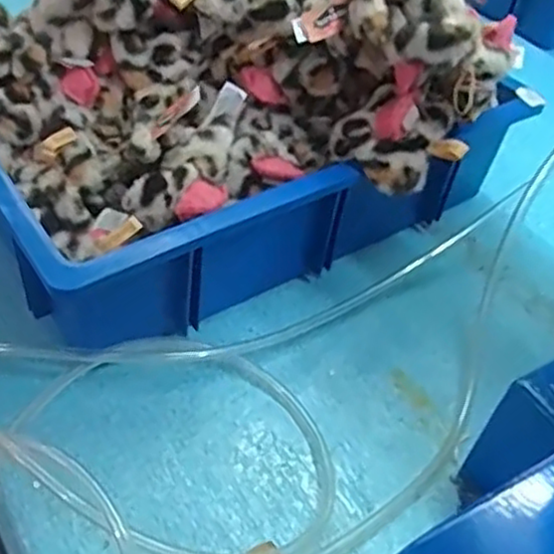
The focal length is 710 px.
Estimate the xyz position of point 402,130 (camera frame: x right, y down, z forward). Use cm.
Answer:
(8.8, -10.3, 50.7)

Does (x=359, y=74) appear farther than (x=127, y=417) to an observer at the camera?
Yes

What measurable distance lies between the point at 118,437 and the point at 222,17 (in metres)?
0.309

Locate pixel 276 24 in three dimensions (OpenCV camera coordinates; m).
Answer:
(-0.001, -0.189, 0.527)

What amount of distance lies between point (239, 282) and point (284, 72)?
0.546 ft

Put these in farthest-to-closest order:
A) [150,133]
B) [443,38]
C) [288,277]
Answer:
1. [288,277]
2. [150,133]
3. [443,38]

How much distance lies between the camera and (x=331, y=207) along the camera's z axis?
54.3 centimetres

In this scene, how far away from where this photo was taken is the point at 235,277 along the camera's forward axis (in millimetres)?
560

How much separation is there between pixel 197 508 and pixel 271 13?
0.351 m

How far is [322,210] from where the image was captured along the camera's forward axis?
54.5 cm

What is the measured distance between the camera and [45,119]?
519mm

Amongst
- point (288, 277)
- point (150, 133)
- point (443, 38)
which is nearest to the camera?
point (443, 38)

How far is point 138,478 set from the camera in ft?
1.478

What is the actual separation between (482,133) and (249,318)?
10.95 inches

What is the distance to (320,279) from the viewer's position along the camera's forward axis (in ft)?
1.926

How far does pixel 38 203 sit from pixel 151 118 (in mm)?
106

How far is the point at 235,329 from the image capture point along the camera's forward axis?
1.760 feet

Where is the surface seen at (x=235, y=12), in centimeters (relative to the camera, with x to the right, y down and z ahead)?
(-3.1, -19.4, 51.6)

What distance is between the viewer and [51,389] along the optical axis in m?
0.467

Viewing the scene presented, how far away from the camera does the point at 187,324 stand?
1.700 feet

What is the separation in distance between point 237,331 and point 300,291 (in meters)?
0.075

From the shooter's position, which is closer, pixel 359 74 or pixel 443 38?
pixel 443 38

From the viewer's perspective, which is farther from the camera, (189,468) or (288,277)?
(288,277)
